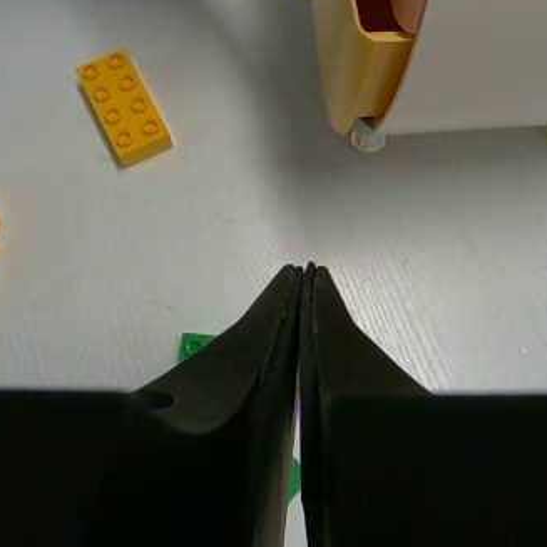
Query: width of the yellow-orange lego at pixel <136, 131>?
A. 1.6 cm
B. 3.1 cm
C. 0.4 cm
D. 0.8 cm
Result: B
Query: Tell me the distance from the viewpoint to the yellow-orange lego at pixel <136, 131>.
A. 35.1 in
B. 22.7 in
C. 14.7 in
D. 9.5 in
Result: C
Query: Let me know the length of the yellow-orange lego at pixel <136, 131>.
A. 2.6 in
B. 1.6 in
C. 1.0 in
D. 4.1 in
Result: A
